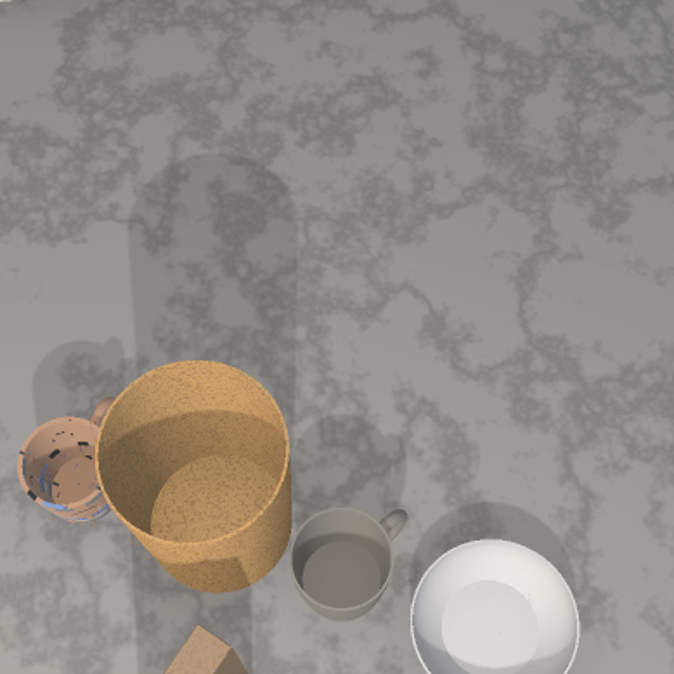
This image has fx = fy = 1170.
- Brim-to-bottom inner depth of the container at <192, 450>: 19.1 cm
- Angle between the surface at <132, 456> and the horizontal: 88°
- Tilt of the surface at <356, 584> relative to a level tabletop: 0°
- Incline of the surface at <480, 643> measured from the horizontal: 0°
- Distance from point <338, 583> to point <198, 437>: 16.1 cm
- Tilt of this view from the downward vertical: 23°
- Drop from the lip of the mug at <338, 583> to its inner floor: 7.8 cm
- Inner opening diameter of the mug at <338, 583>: 7.3 cm
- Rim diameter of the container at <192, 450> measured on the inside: 12.4 cm
